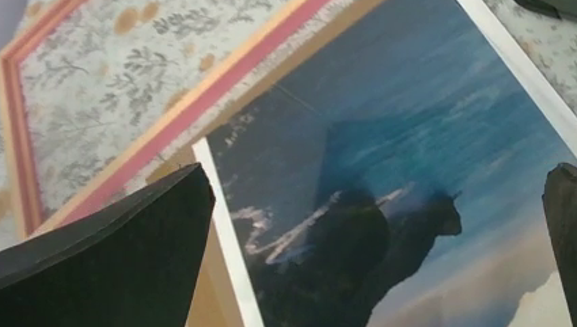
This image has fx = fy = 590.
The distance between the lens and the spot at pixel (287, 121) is 52.8 centimeters.
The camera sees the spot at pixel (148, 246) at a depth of 11.7 centimeters.
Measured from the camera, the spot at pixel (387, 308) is 41.8 centimeters away.
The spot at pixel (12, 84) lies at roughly 82.6 centimeters from the camera.
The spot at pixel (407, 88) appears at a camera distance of 46.5 centimeters.
